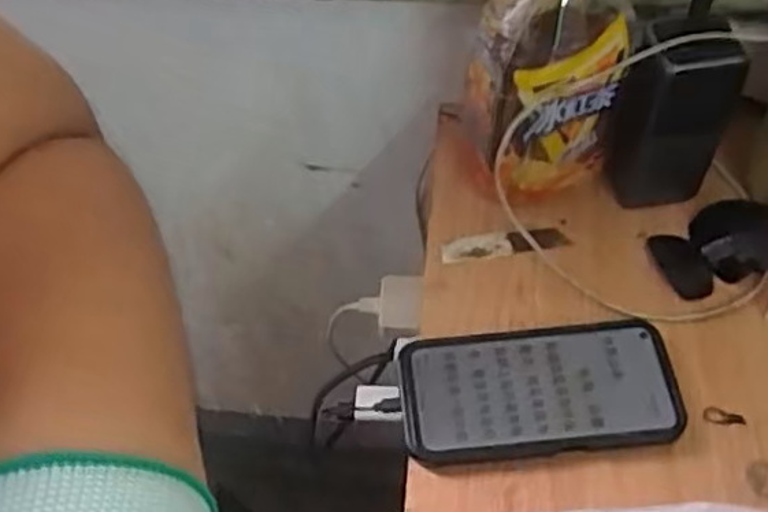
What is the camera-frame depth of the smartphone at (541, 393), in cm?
53.3
